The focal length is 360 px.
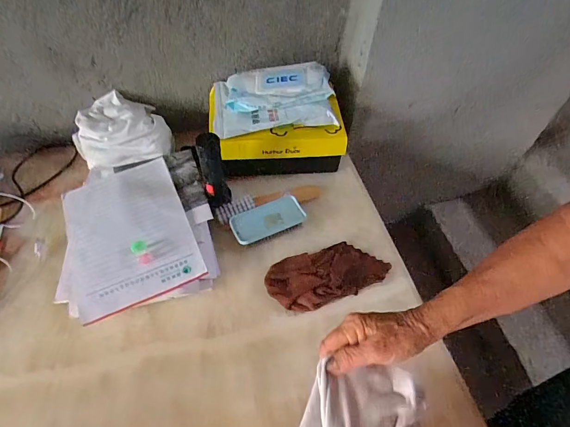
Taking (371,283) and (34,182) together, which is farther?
(34,182)

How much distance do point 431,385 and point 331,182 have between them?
1.291 feet

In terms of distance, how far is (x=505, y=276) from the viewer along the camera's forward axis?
1.139ft

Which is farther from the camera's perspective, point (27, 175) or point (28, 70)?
point (27, 175)

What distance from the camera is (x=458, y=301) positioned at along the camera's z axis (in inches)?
14.08

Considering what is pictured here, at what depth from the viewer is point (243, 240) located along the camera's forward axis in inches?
23.55

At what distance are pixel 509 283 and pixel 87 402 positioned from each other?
53.0 centimetres

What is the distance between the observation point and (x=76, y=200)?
62.4cm

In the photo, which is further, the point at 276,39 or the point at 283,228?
the point at 276,39

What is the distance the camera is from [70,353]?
0.511 metres

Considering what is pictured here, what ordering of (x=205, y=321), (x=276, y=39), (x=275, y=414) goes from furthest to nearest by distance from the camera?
(x=276, y=39), (x=205, y=321), (x=275, y=414)

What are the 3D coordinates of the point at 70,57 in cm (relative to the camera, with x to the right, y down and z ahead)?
(-38.9, -28.4, 64.6)

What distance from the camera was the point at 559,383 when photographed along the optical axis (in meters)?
0.553

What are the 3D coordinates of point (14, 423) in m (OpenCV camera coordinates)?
(-0.346, 0.270, 0.456)

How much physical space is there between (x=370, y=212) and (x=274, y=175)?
20.1 centimetres

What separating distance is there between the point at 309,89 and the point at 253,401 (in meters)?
0.508

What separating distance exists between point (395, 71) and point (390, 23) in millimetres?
113

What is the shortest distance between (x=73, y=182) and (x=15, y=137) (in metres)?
0.138

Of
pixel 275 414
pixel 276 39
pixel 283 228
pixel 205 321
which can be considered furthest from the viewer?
pixel 276 39

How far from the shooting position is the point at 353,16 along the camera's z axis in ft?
2.108

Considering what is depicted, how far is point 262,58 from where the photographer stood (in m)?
0.763

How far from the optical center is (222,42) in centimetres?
69.4

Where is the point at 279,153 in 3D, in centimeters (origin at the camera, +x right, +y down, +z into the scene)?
(-1.0, -11.3, 66.5)
